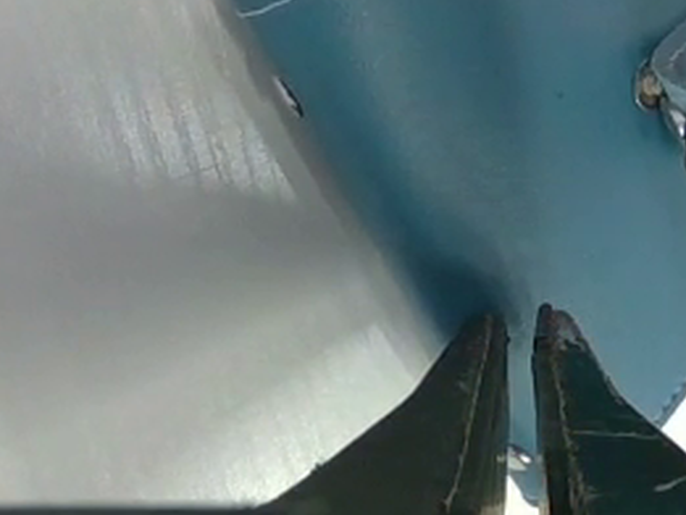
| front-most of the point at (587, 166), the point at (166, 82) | The point at (166, 82). |
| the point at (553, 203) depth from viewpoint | 6.0 inches. |
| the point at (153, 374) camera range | 5.6 inches. |
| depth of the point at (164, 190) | 5.4 inches. |
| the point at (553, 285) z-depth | 6.2 inches. |
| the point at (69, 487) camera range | 5.6 inches. |
